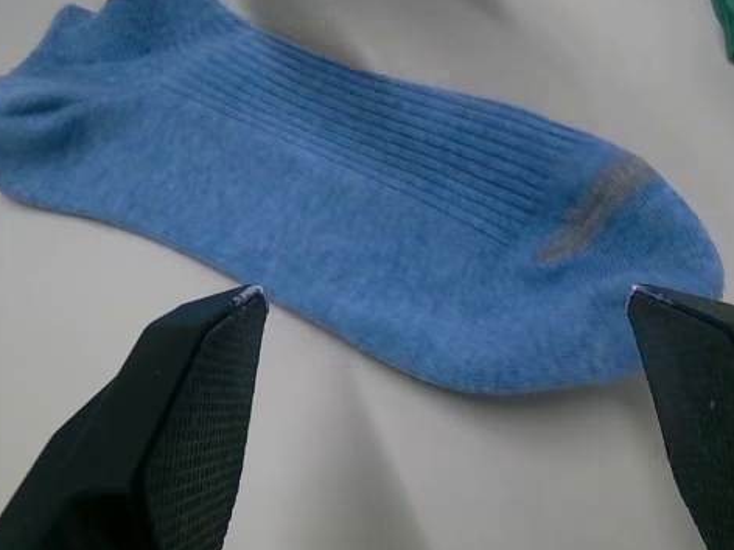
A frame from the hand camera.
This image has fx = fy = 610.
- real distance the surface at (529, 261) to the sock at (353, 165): 0.059 m
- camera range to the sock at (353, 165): 0.178 m
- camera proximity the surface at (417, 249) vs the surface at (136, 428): the surface at (136, 428)
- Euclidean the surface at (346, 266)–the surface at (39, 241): 0.089 m
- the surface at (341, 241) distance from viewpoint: 0.165 m
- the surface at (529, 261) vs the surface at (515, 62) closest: the surface at (529, 261)
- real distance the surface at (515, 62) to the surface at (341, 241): 0.093 m
